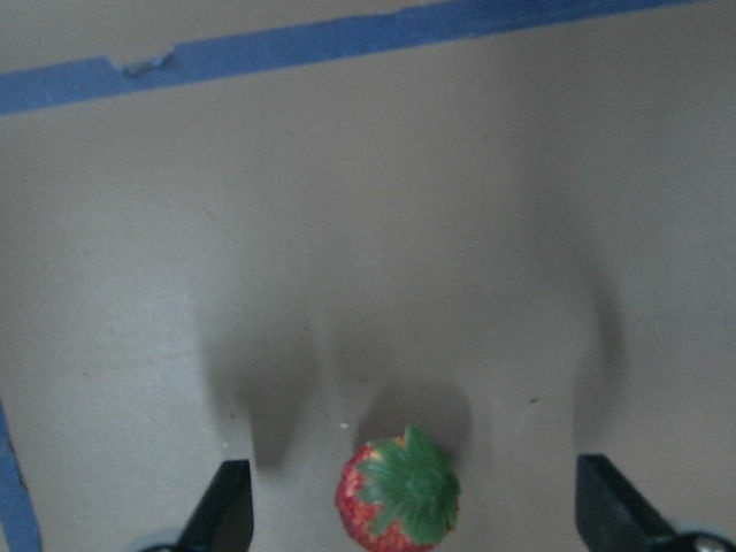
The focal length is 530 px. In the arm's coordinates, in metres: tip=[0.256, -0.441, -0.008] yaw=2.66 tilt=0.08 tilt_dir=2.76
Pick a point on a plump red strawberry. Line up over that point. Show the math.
Plump red strawberry: pixel (397, 495)
Where the gripper would land: (410, 469)
Error right in the picture ≈ -0.008 m
Error up in the picture ≈ 0.008 m (measured in the arm's xy plane; from this camera angle, the point appears below the landing spot)
Picture right, in the arm's axes = (cos(yaw), sin(yaw)) = (cos(2.66), sin(2.66)) = (-0.886, 0.463)
Picture up, in the arm's axes = (-sin(yaw), cos(yaw)) = (-0.463, -0.886)
Move = error right × picture right + error up × picture up = -0.008 × (-0.886, 0.463) + 0.008 × (-0.463, -0.886) = (0.003, -0.011) m
Target = tip + move = (0.256, -0.441) + (0.003, -0.011) = (0.259, -0.452) m
Length of the move = √(0.003² + (-0.011)²) = 0.011 m
Lined up to begin with (within 0.02 m)? 0.011 < 0.02, so yes
